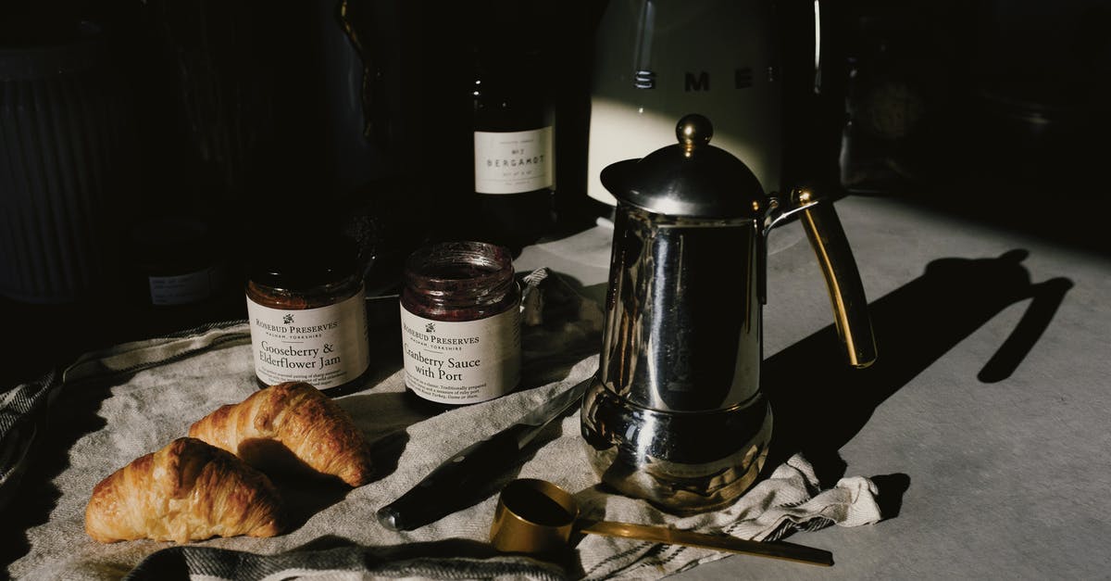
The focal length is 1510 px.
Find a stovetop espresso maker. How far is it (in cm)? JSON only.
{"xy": [698, 322], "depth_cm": 79.4}
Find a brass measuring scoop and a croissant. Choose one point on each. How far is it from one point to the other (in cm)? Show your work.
Brass measuring scoop: pixel (560, 515), depth ≈ 78.8 cm
Croissant: pixel (184, 498), depth ≈ 76.4 cm
Gap in the image plane ≈ 19.0 cm
Depth gap = 78.8 - 76.4 = 2.4 cm
Distance = √(gap in the image plane² + depth gap²) = √(19.0² + 2.4²) = 19.2 cm
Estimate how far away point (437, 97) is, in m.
1.191
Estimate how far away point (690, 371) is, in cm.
80.3
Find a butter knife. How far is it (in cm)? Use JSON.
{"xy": [472, 468], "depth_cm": 82.7}
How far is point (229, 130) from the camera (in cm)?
106.8
